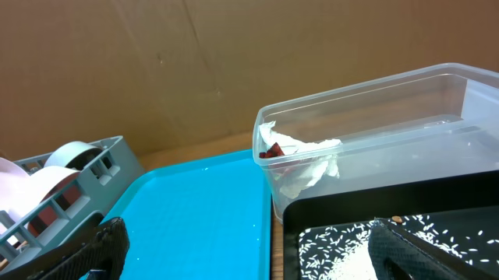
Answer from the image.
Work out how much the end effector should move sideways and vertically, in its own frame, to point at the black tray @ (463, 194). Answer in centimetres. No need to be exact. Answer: The gripper should go 23 centimeters right and 10 centimeters down.
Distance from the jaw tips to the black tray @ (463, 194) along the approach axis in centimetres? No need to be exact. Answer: 15 centimeters or so.
